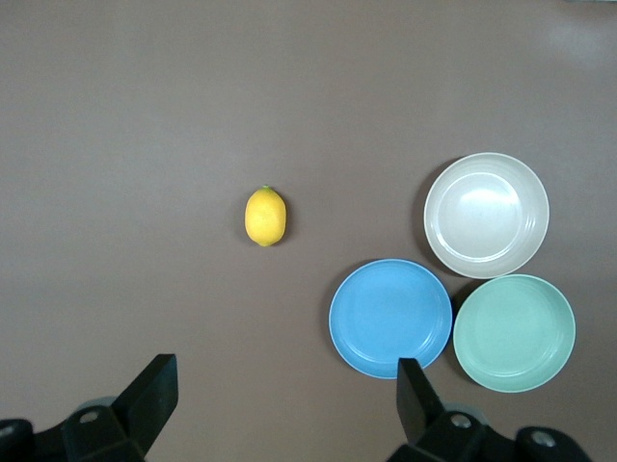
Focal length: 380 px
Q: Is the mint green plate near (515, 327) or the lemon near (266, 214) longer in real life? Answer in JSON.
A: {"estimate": "mint green plate"}
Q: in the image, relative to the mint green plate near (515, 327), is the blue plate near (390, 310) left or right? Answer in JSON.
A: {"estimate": "left"}
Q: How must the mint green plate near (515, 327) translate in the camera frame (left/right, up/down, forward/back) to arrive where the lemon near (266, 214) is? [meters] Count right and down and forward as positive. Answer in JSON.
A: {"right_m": -0.403, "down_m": -0.184, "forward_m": -0.062}
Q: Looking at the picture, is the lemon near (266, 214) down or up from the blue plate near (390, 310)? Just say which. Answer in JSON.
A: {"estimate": "up"}
